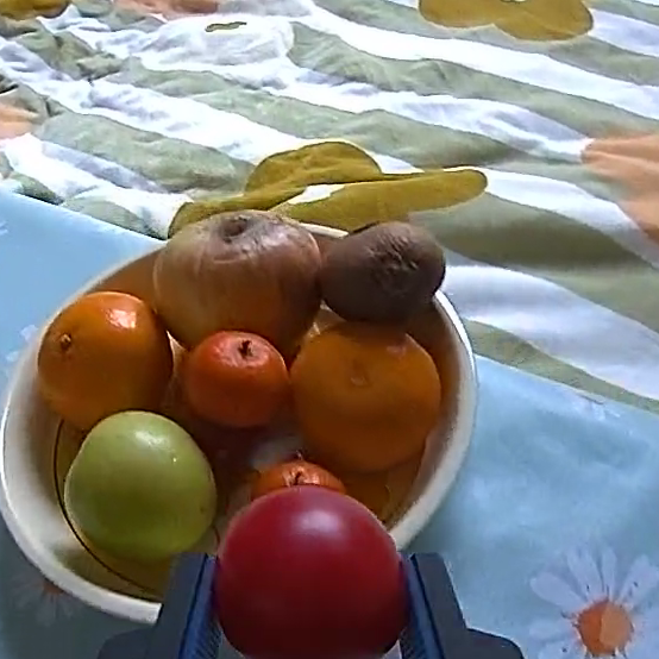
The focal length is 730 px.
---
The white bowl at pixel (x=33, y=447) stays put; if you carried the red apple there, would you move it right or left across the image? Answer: left
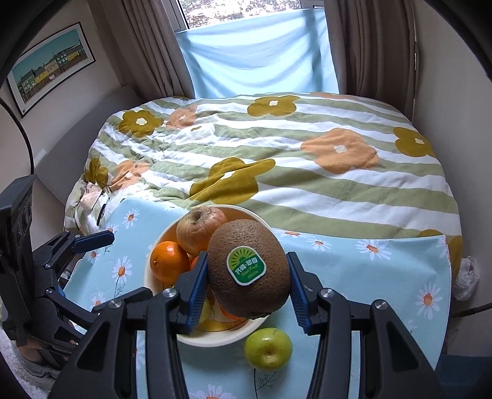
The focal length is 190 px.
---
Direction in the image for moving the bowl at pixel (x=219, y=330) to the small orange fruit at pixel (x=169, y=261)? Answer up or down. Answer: up
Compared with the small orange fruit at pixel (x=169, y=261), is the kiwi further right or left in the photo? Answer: right
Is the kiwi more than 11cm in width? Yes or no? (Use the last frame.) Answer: no
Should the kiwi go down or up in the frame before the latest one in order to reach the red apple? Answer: down
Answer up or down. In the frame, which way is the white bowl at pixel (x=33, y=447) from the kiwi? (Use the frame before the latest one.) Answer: down
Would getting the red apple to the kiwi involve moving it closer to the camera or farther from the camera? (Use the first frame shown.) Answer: farther
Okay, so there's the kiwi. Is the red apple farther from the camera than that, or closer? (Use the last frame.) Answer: farther
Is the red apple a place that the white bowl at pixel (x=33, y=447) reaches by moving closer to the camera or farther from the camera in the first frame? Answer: closer
